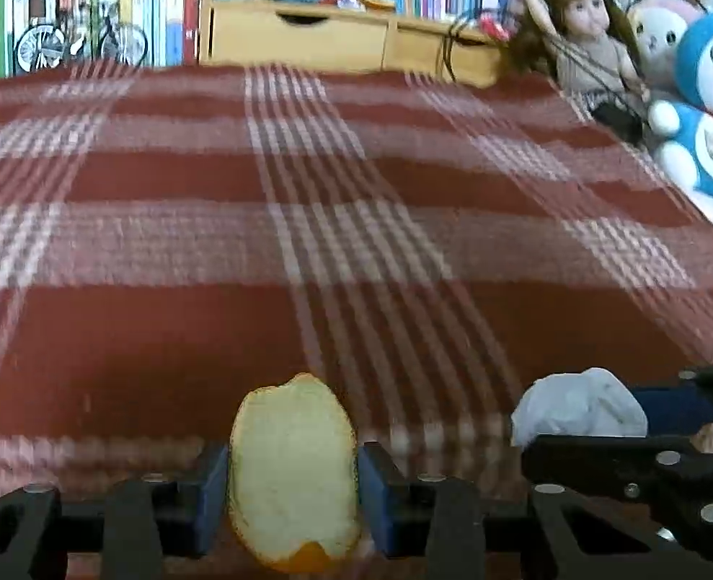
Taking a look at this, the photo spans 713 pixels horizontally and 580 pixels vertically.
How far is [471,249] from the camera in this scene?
303 millimetres

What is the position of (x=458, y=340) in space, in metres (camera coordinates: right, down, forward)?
(0.045, 0.022, 0.233)

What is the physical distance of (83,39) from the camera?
584 mm

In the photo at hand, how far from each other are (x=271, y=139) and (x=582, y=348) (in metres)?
0.274

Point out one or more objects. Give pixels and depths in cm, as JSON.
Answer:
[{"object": "red plaid tablecloth", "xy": [155, 244], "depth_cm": 25.6}, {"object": "tissue ball", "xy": [577, 407], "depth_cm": 15.8}, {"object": "doll", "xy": [581, 29], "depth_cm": 62.7}, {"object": "small model bicycle", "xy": [82, 40], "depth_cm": 58.3}]

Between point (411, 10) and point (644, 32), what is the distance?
1.136 feet

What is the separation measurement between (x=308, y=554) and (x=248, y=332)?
113 millimetres

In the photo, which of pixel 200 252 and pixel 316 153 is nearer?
pixel 200 252

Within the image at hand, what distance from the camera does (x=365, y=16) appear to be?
668 millimetres

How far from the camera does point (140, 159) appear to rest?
0.339 m

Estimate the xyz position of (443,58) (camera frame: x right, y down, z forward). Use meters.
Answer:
(0.130, -0.333, 0.718)

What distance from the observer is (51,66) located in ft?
1.859

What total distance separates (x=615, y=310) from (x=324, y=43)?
0.551 m

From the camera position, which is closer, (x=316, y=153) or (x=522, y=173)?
(x=316, y=153)

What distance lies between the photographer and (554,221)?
363mm

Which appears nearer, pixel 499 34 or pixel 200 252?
pixel 200 252

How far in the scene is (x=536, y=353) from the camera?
235 millimetres

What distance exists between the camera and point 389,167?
1.280ft
